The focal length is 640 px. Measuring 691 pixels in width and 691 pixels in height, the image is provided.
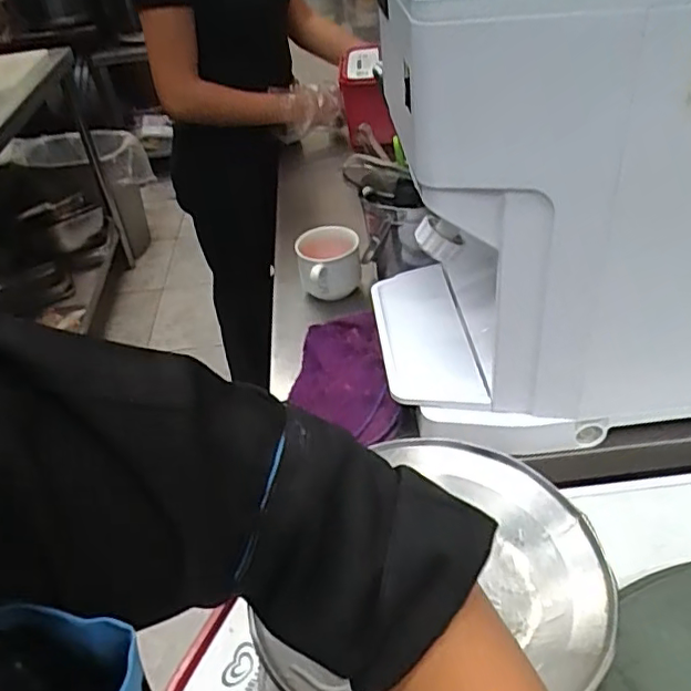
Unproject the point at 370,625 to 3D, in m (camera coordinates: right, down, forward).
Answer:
(0.010, 0.108, 0.248)

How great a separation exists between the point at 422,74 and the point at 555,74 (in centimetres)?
8.6

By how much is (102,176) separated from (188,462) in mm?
2227

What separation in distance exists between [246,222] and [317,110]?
0.289 m

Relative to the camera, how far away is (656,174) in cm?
44.0

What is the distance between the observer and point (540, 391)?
57.6cm

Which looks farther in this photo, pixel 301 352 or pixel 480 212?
pixel 301 352

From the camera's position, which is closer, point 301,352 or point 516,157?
point 516,157

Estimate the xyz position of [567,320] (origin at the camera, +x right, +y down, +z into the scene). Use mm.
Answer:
(185, -21, 534)

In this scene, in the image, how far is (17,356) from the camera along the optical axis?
0.643 feet

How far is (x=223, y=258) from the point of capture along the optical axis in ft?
4.758

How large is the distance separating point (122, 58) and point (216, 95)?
155.6cm

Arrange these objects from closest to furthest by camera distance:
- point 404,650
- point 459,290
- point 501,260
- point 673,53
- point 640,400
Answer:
point 404,650 < point 673,53 < point 501,260 < point 640,400 < point 459,290

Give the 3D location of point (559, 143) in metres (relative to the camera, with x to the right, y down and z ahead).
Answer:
(0.145, -0.137, 0.434)

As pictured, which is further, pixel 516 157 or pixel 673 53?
pixel 516 157

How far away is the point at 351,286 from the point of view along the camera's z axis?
832 millimetres

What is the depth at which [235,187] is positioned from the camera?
4.104ft

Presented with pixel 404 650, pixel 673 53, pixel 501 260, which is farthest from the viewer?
pixel 501 260

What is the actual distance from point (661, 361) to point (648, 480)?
0.120 m

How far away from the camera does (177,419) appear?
21.9cm

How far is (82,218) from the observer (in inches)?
81.09

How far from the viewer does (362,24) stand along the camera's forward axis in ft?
7.392

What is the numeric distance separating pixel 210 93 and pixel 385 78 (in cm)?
55.4
